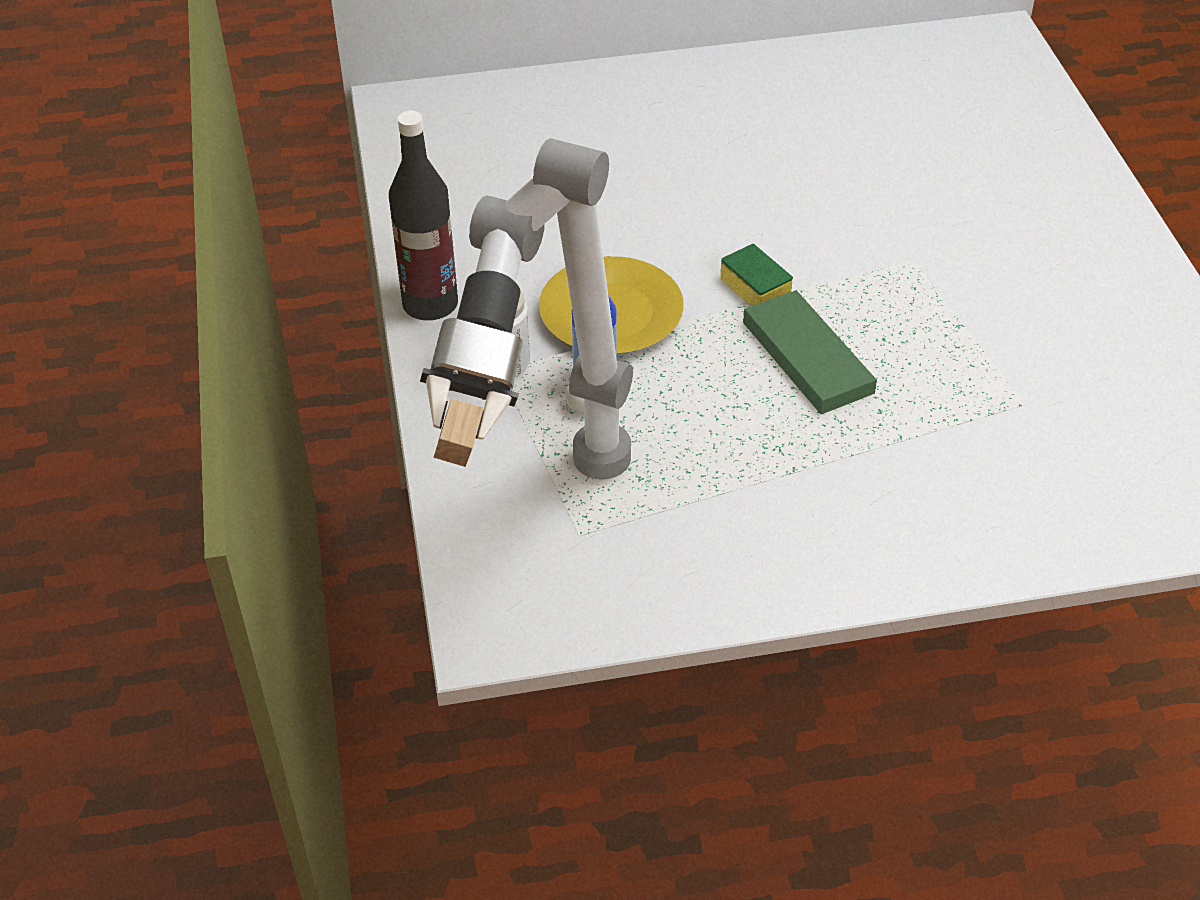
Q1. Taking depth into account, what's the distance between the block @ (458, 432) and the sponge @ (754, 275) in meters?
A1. 0.79

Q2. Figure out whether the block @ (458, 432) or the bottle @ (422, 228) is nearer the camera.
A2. block

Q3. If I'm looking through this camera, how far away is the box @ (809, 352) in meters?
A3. 2.15

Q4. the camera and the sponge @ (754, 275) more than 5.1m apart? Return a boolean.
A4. false

